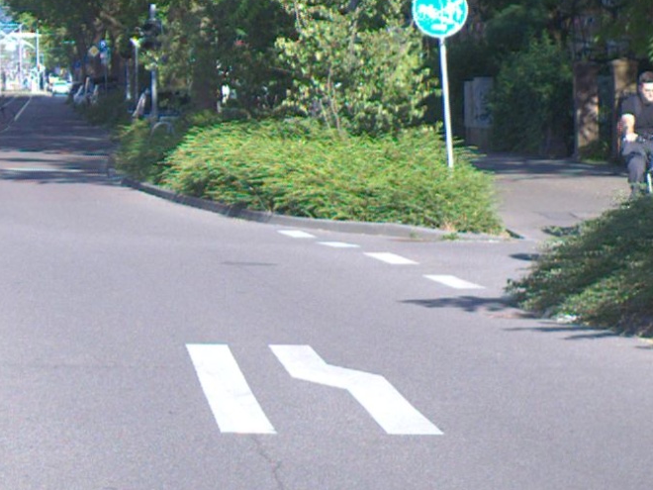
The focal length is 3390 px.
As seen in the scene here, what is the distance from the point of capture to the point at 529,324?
75.3ft

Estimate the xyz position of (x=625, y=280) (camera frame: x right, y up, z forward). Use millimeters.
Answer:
(2054, -240, 23511)

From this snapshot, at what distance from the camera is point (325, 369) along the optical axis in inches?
735

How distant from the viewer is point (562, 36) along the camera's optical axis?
6452 cm

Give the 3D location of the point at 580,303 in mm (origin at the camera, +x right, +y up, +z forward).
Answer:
(1784, -404, 24049)

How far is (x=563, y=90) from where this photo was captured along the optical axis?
64.3 meters

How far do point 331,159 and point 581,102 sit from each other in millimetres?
25550

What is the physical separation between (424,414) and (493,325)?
6127 millimetres

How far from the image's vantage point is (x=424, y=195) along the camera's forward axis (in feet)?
119

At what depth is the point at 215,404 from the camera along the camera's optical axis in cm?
1676

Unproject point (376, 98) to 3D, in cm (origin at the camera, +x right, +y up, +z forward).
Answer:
(60, 174, 4059)

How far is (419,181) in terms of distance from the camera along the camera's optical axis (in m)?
36.6

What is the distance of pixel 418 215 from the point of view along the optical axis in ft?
119

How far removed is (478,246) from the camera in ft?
104
